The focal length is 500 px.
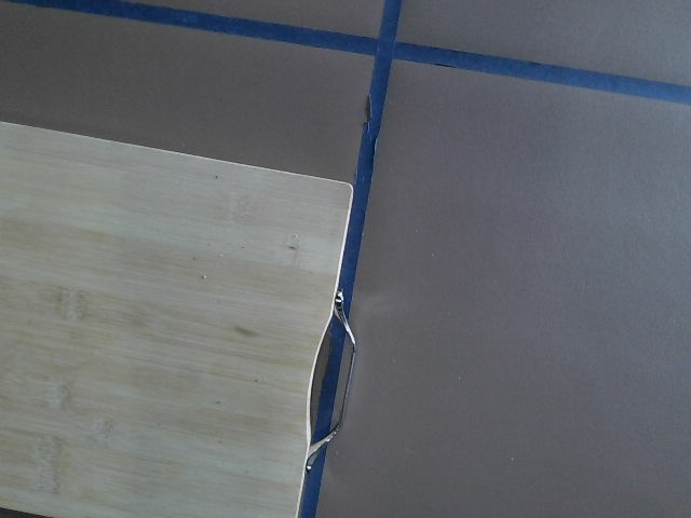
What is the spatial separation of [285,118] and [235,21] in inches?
2.60

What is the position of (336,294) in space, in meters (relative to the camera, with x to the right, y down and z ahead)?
(-0.007, 0.023, 0.309)

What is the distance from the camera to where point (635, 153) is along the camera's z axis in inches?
11.98

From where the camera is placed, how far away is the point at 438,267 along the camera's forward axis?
313 mm

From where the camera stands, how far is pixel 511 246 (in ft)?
1.019

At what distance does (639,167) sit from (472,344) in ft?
0.489

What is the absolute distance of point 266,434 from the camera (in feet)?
1.022

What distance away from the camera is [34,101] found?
1.021 ft

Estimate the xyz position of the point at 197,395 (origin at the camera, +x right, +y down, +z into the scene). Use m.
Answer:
(-0.093, 0.086, 0.311)

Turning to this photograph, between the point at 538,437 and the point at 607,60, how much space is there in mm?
237

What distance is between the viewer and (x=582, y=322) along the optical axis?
1.027 feet

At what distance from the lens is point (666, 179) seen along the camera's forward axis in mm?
305

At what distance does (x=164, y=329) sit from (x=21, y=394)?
0.336 feet

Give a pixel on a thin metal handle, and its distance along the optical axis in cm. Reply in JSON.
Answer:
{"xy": [351, 367], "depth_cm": 31.6}

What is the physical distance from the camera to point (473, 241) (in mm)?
311
